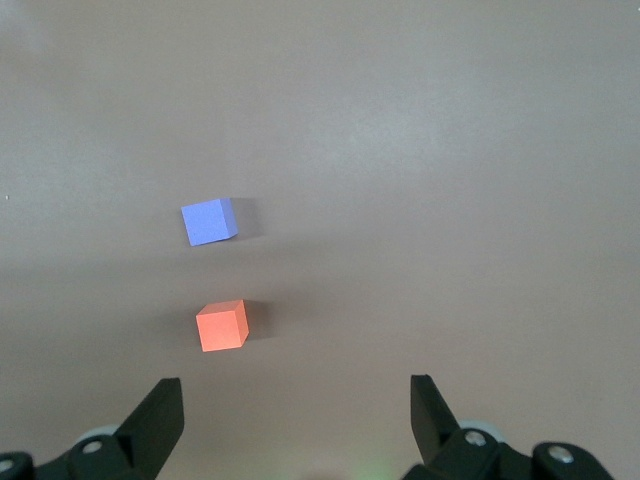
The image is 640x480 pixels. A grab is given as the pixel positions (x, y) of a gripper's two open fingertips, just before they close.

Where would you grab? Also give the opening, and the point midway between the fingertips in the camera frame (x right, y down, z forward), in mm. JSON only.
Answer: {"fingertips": [[205, 196], [217, 243]], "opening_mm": 75, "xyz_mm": [-172, -33, 601]}

